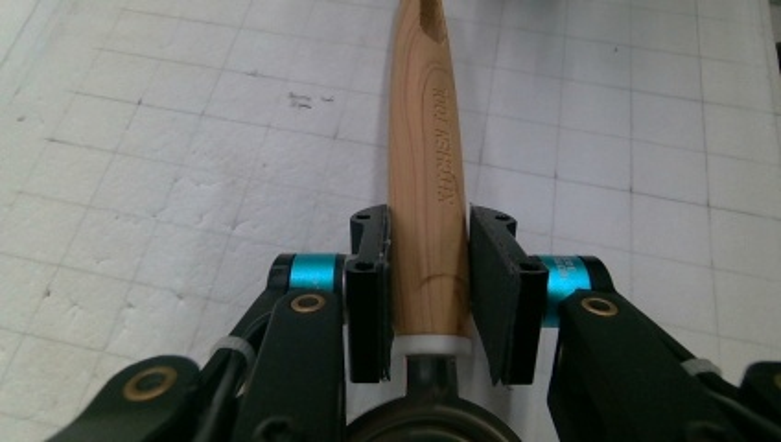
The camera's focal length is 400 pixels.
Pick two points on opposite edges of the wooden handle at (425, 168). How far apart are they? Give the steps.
True size ~ 1.8 cm
Opposite edges: (389, 170), (460, 167)
Apparent size = sqrt((460 - 389)**2 + (170 - 167)**2) = 71 px
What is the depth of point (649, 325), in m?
0.07
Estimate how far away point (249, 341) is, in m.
0.07
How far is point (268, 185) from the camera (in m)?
0.13
